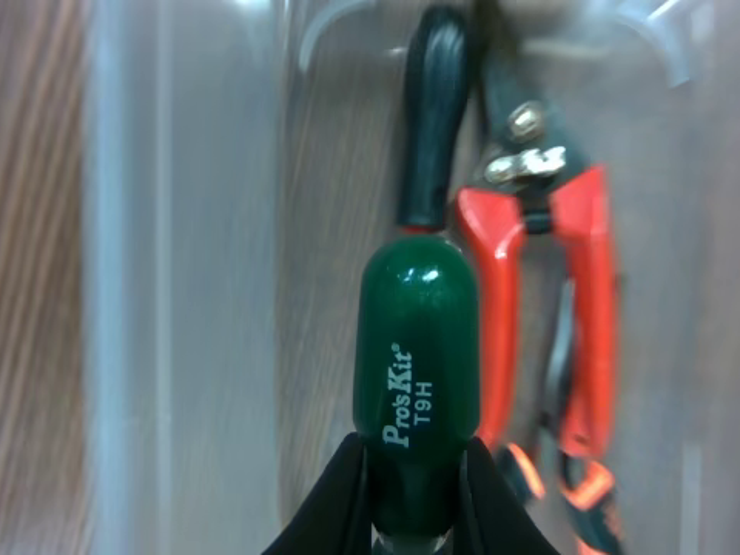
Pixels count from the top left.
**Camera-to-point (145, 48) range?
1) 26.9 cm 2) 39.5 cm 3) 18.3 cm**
3

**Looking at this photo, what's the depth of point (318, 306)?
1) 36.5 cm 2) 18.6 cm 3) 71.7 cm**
2

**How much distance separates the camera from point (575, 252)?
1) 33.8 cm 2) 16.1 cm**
2

